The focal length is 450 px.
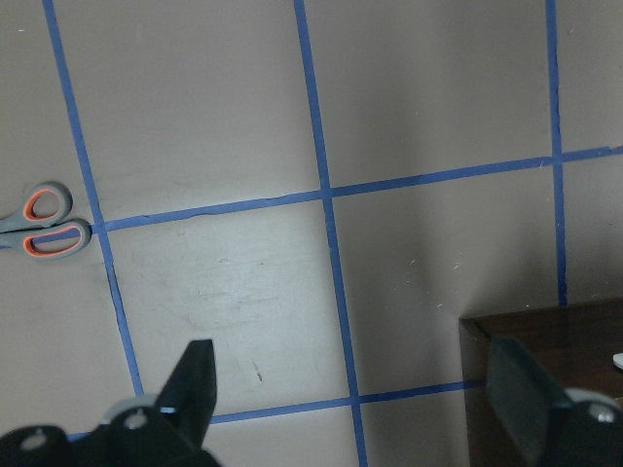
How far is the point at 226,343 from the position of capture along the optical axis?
489mm

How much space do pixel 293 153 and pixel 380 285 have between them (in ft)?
0.55

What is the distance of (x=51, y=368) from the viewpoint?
1.615ft

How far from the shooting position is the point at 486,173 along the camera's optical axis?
468 millimetres

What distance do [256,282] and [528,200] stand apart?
29.9cm

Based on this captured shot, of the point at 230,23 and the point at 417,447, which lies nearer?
the point at 230,23

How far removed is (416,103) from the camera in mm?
458

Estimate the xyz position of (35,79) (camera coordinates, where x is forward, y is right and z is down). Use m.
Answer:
(0.459, -0.287, -0.157)

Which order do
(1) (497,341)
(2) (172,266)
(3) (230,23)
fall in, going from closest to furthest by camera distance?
(1) (497,341), (3) (230,23), (2) (172,266)

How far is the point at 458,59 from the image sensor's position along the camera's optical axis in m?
0.45

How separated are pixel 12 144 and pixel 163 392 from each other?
469mm

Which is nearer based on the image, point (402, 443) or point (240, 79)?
point (240, 79)

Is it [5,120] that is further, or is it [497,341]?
[5,120]

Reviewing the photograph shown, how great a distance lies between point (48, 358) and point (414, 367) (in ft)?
1.31

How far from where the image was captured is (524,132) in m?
0.46

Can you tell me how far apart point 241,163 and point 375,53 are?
0.17 metres

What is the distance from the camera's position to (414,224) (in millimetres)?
474

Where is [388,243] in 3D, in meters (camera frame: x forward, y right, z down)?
(0.476, 0.077, 0.012)

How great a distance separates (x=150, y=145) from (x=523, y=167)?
0.39 m

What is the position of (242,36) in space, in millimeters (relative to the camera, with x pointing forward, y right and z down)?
(449, -73, -196)

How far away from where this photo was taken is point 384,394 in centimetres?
49.7

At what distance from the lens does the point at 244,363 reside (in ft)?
1.61

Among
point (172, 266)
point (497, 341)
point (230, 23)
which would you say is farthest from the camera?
point (172, 266)
